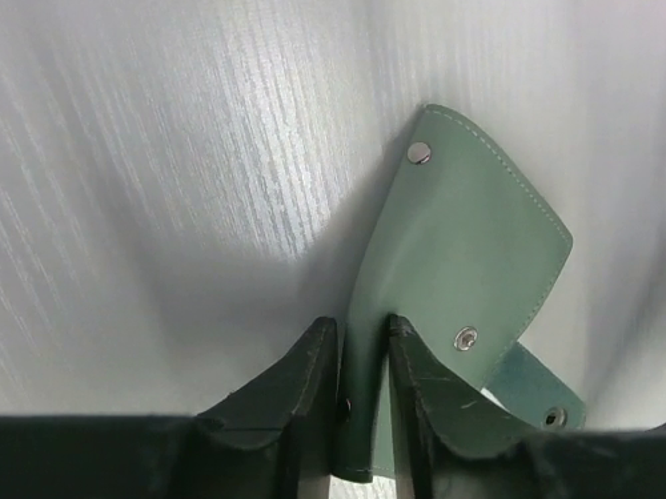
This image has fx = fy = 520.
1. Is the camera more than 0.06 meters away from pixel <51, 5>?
Yes.
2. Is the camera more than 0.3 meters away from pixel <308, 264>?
No.
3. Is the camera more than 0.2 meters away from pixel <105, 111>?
No.
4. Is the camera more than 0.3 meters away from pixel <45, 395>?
No.
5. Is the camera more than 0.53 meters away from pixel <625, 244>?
No.
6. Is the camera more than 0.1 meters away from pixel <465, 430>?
No.
